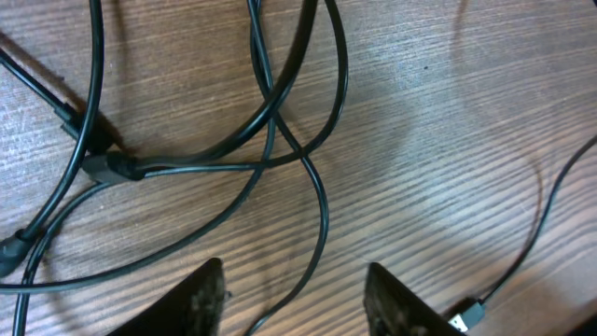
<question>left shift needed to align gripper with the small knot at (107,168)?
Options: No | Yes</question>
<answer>Yes</answer>
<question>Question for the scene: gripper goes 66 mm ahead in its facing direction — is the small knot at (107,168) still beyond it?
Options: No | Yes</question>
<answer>No</answer>
